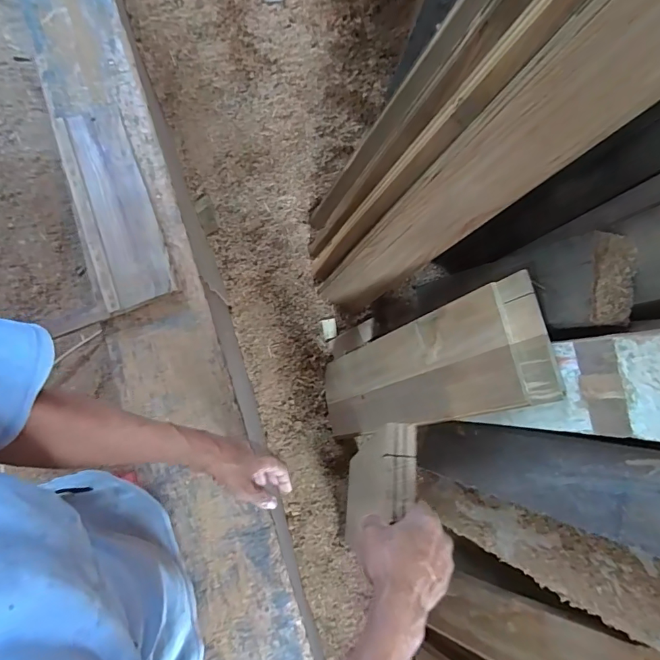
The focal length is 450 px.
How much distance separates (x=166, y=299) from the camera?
2.457 feet

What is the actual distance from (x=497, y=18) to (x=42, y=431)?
27.50 inches

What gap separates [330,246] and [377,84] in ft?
1.340

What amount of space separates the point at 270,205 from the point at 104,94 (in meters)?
0.418

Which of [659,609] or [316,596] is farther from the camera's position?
[316,596]

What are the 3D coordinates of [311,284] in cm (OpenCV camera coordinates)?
(-4.8, -11.8, 115.1)

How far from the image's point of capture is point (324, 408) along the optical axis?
1150 mm

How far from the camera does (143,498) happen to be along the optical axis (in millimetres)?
632

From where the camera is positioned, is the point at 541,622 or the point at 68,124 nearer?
the point at 541,622

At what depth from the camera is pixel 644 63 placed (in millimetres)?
417

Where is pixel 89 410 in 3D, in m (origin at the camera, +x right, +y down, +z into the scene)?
(-0.251, 0.084, 0.467)

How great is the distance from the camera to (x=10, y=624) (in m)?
0.249

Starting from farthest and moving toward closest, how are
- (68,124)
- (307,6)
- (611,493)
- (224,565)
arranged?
(307,6), (68,124), (224,565), (611,493)

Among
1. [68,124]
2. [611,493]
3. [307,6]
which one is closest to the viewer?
[611,493]

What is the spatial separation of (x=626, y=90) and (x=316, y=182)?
2.509 ft

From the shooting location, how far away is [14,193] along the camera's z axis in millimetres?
1478

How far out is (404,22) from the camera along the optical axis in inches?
39.64

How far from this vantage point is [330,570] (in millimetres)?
1063

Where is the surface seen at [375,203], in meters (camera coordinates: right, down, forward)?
(0.088, -0.242, 0.857)

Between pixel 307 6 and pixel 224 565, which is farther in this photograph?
pixel 307 6

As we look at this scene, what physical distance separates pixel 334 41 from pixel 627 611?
117.6 cm

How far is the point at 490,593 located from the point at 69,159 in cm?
109.8

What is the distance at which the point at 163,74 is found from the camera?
1.133 meters
